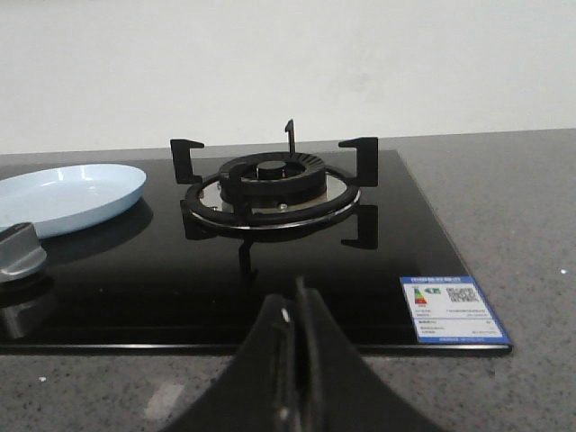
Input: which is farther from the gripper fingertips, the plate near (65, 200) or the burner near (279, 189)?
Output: the plate
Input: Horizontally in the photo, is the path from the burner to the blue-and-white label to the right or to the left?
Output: right
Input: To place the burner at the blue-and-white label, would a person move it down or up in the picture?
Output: down
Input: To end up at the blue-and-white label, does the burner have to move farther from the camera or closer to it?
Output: closer
